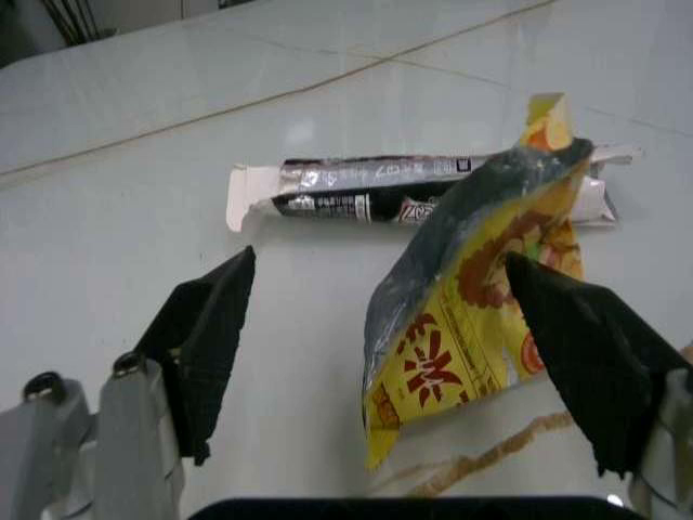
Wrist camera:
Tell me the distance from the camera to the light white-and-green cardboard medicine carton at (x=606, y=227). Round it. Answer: Light white-and-green cardboard medicine carton not found.
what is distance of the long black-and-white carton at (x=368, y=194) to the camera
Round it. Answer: 19 centimeters.
